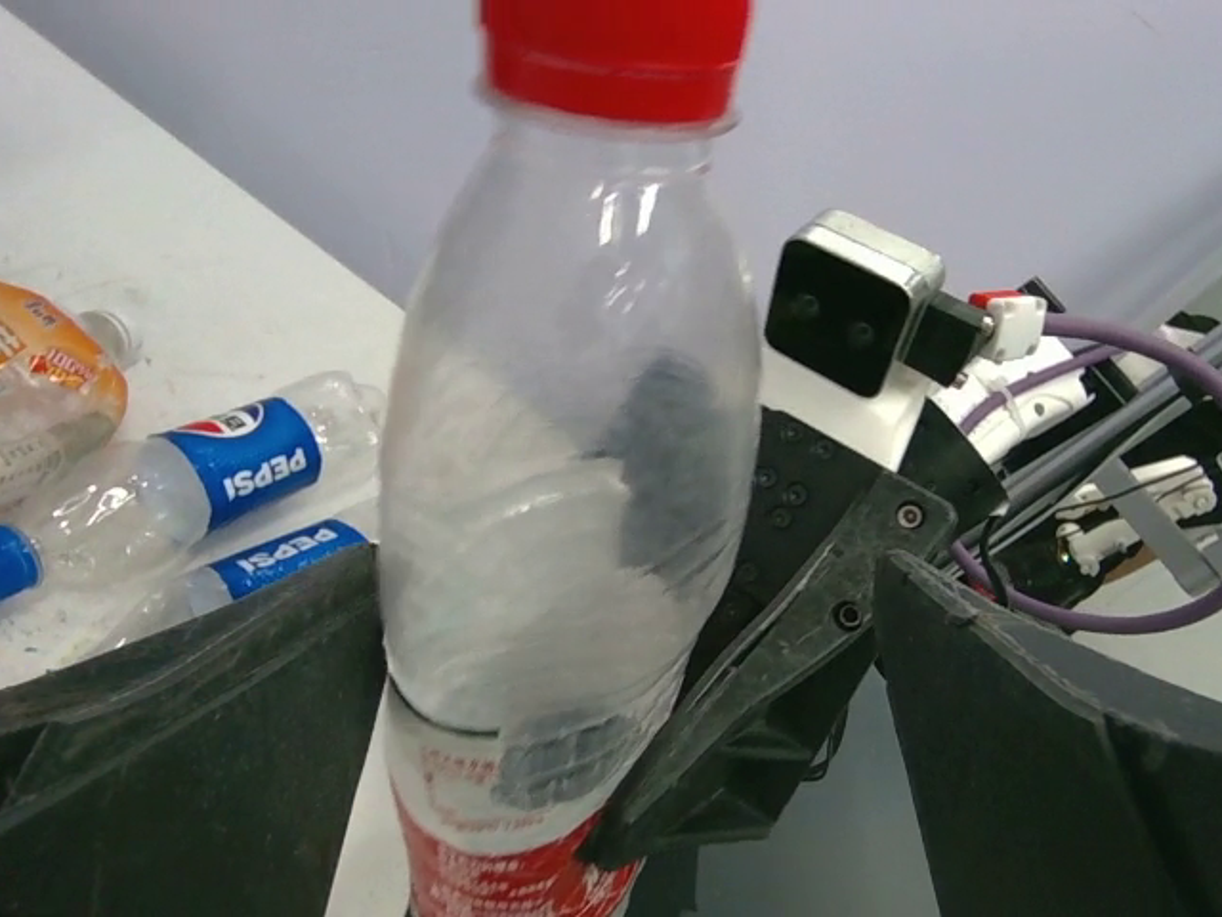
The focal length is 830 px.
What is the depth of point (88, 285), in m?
0.50
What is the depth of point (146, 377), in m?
0.49
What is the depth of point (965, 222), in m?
0.68
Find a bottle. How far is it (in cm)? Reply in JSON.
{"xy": [569, 444], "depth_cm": 10.2}
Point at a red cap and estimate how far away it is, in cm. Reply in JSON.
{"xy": [631, 62], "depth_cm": 8.5}
